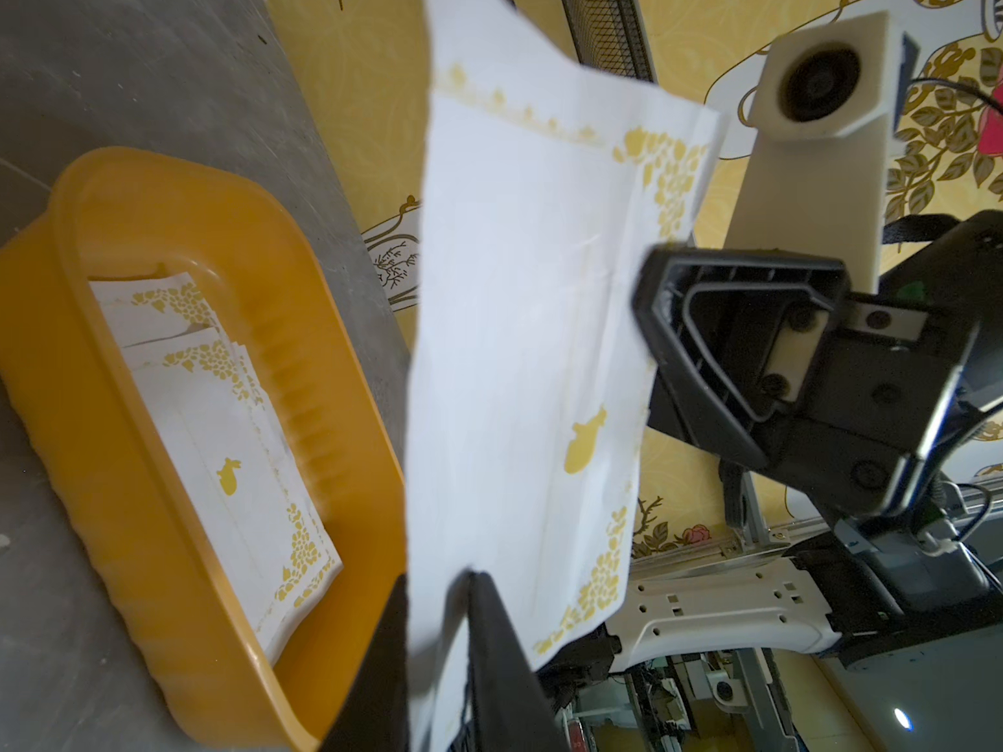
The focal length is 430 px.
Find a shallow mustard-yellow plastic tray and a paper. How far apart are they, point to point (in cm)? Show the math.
Shallow mustard-yellow plastic tray: pixel (143, 213), depth ≈ 19.5 cm
Paper: pixel (195, 375), depth ≈ 22.0 cm
Difference in the image plane ≈ 7.0 cm
Depth difference = 22.0 − 19.5 = 2.5 cm
Straight-line distance = √(difference in the image plane² + depth difference²) = √(7.0² + 2.5²) = 7.4 cm
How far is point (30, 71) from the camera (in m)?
0.206
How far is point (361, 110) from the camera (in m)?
0.605
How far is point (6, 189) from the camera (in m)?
0.179
